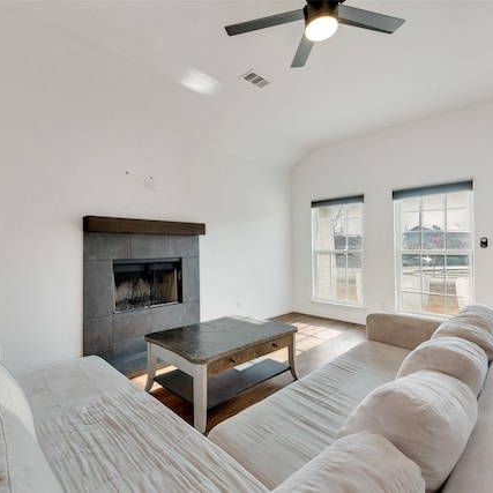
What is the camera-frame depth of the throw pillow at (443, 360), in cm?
105.6
